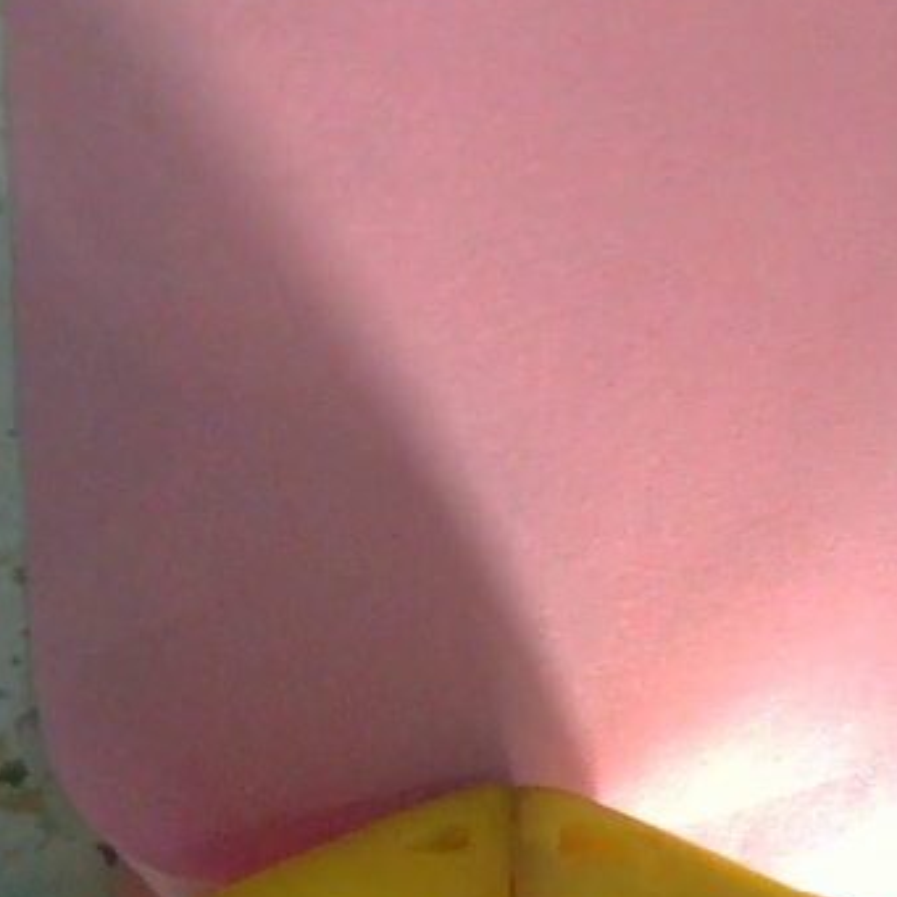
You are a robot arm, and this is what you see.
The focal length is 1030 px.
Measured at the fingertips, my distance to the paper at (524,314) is 2 in.
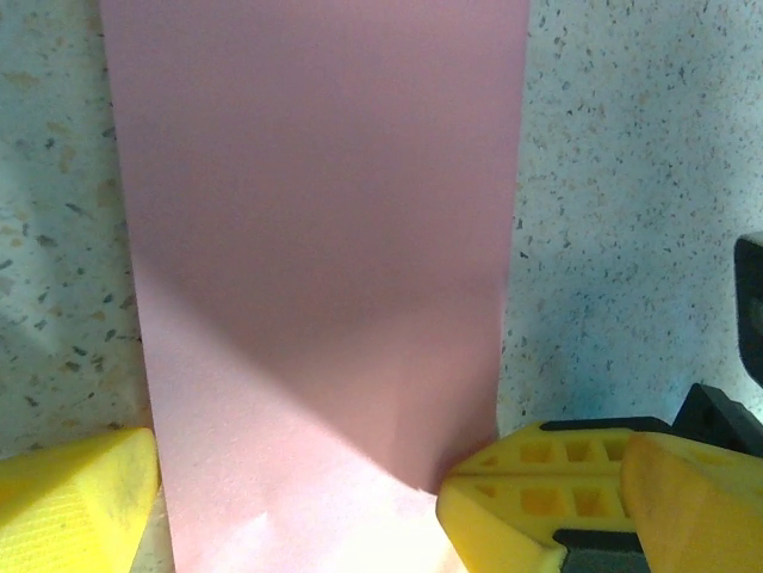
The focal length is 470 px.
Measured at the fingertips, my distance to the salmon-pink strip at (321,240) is 2 in.
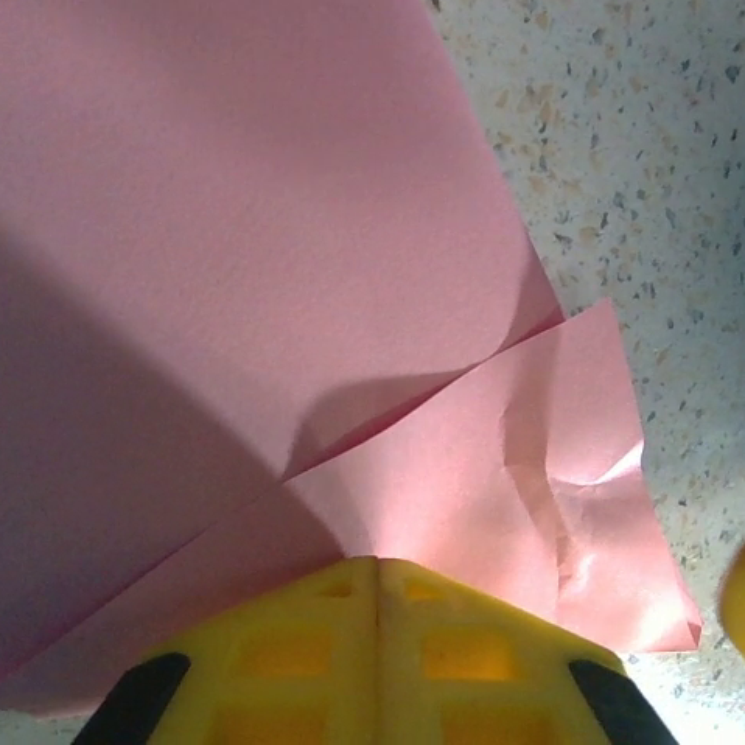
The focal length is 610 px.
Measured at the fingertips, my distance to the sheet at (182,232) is 2 in.
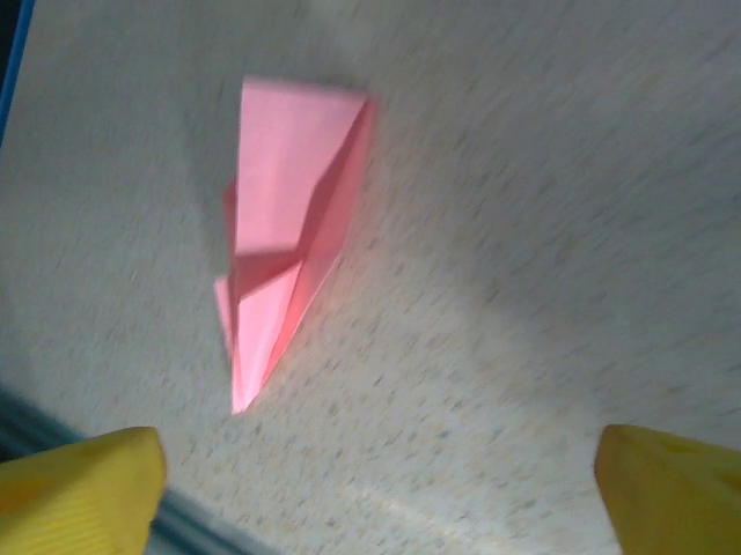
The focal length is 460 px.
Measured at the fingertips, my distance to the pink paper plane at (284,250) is 8 in.
